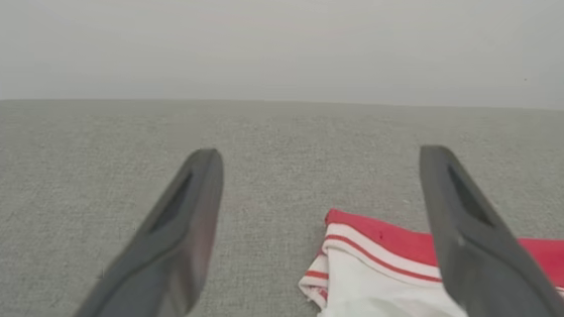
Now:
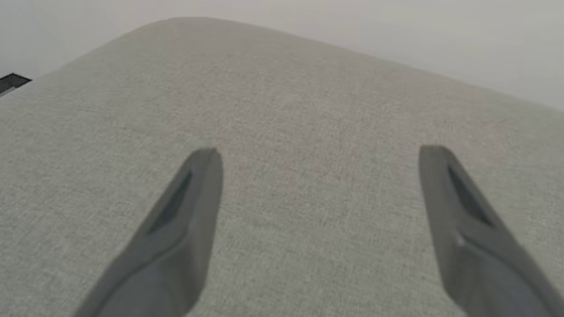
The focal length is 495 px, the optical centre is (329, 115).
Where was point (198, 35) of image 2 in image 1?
out of view
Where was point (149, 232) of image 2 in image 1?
on the gripper
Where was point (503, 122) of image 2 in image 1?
[287, 145]
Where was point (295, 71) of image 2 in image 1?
[32, 157]
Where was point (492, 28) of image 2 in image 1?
[280, 31]
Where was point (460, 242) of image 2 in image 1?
on the gripper
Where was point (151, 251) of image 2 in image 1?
on the gripper
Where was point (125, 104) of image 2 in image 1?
out of view
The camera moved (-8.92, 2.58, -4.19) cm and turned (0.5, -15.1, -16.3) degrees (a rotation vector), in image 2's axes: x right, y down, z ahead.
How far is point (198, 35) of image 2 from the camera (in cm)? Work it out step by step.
Match in image 1: out of view, so can't triangulate
Estimated depth ≈ 51.0 cm
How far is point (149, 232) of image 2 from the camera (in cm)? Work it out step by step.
Match in image 1: it moves with the camera, so can't triangulate
Estimated depth ≈ 8.3 cm
